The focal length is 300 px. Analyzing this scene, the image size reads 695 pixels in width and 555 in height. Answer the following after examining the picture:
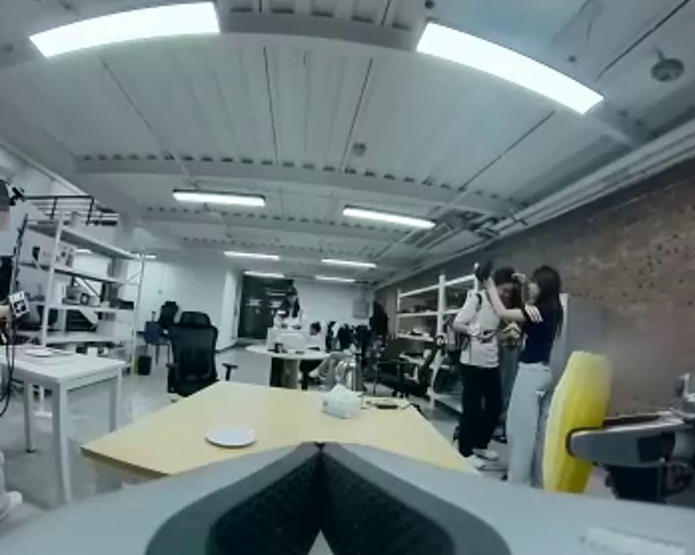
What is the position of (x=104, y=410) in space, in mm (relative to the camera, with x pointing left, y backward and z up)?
(2441, -2296, -1334)

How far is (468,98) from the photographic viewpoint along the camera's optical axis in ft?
7.117

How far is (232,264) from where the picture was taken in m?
5.379

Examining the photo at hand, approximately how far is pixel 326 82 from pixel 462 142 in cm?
142.0

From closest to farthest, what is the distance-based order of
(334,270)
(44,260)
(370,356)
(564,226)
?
(44,260)
(564,226)
(370,356)
(334,270)

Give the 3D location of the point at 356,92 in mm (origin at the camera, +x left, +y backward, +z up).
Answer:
(-95, -2209, 1463)

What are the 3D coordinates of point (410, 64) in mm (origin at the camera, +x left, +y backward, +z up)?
(-466, -1894, 1492)

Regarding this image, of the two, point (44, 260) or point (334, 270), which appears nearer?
point (44, 260)

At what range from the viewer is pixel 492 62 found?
53.90 inches

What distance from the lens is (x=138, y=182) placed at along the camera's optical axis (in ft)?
12.057

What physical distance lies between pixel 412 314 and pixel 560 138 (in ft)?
11.075

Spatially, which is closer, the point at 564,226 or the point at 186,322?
the point at 186,322

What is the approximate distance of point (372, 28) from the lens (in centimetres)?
153.4

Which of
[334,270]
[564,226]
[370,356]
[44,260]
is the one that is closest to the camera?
[44,260]

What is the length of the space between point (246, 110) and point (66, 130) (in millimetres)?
2106

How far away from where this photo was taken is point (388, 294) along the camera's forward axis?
5858mm

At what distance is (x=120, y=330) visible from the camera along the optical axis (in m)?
3.671

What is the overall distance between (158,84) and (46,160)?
6.594 ft

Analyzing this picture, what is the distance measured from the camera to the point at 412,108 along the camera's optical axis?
236.4cm

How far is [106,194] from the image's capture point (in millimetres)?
3629

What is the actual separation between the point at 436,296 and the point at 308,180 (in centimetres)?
292.6

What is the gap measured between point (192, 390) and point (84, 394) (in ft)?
5.622
